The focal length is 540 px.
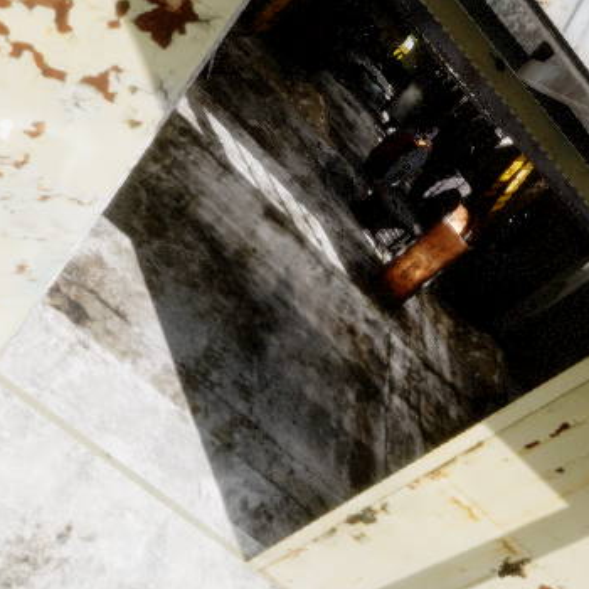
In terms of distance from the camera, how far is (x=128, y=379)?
5250mm

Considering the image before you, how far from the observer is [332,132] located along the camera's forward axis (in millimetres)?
20113

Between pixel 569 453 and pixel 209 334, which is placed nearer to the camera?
pixel 569 453

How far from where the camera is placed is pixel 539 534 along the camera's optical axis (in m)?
3.97

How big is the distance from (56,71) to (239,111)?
1165 centimetres

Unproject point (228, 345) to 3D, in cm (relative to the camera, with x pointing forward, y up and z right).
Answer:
(686, -69, -86)

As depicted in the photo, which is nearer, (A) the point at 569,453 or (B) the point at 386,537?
(A) the point at 569,453

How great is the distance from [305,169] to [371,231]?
2399mm

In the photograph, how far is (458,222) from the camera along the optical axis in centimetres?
1697

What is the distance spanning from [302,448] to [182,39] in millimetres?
4894

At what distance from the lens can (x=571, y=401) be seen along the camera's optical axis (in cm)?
347

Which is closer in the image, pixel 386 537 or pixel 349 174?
pixel 386 537

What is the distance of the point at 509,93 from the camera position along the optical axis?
2848mm

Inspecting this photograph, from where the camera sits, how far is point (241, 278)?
8304 mm

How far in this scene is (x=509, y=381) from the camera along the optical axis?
39.7 feet

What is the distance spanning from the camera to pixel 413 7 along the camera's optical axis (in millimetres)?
3170

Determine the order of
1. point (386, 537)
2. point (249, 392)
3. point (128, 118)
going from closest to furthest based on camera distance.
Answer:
point (128, 118), point (386, 537), point (249, 392)

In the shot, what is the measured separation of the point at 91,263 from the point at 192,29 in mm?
3815

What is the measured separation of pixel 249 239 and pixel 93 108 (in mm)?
6591

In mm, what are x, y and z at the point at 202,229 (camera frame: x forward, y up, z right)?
(8450, 927, -1417)

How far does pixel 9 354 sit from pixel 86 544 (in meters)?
1.74

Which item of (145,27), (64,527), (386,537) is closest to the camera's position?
(145,27)

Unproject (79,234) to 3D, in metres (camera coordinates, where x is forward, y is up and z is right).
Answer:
(3.49, 0.36, -1.37)
